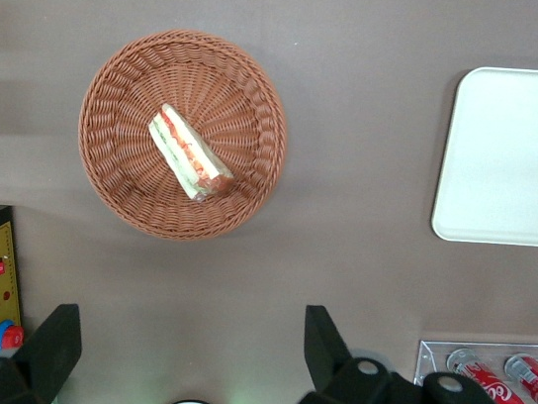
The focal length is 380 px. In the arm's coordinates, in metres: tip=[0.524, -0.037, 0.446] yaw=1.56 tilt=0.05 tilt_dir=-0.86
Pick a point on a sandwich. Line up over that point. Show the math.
Sandwich: pixel (203, 173)
Where the gripper would land: (223, 176)
Error right in the image ≈ -0.024 m
Error up in the image ≈ 0.007 m
Image right, in the arm's axes = (cos(yaw), sin(yaw)) = (cos(1.56), sin(1.56)) = (0.011, 1.000)
Image up, in the arm's axes = (-sin(yaw), cos(yaw)) = (-1.000, 0.011)
Move = error right · image right + error up · image up = -0.024 · (0.011, 1.000) + 0.007 · (-1.000, 0.011) = (-0.007, -0.024) m
New position = tip + move = (0.524, -0.037) + (-0.007, -0.024) = (0.517, -0.061) m
Length of the move = √((-0.007)² + (-0.024)²) = 0.025 m
Lined up before moving (within 0.02 m)? 0.025 ≥ 0.02, so no
